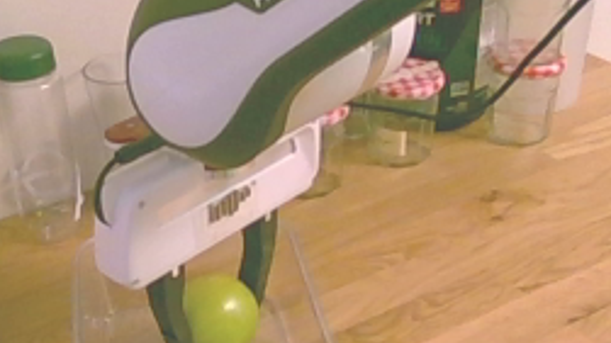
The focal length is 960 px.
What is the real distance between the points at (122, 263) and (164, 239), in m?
0.035
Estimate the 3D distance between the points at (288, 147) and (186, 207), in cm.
10.5
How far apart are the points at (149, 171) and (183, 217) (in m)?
0.044
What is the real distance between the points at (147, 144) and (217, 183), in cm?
6.8
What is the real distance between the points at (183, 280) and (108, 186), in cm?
11.0
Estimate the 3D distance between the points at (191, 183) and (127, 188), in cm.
5.0
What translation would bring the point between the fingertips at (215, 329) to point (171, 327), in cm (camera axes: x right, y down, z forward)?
-3.1, -0.4, -4.6
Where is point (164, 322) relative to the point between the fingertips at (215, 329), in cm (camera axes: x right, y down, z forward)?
-3.7, -0.7, -4.2
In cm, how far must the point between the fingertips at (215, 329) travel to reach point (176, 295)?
8.2
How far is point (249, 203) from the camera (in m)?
0.690
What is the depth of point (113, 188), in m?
0.602
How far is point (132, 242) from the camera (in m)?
0.614
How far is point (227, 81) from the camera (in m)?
0.454
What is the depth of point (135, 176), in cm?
61.0
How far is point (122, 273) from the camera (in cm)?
62.3
